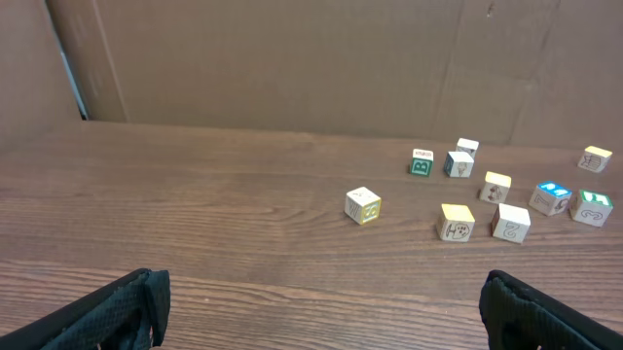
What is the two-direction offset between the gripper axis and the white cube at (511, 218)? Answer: 22.3 cm right / 12.6 cm down.
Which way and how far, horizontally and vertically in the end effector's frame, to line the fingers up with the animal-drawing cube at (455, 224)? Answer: 15.8 cm right / 13.0 cm down.
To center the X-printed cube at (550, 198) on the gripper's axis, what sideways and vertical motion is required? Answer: 30.3 cm right / 13.0 cm down.
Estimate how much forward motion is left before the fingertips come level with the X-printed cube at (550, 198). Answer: 27.5 cm.
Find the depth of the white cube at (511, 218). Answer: 35.2 cm.
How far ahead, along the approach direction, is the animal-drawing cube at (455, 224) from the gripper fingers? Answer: 22.0 cm.
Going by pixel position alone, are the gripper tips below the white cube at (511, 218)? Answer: Yes.
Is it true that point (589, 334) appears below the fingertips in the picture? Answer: Yes.
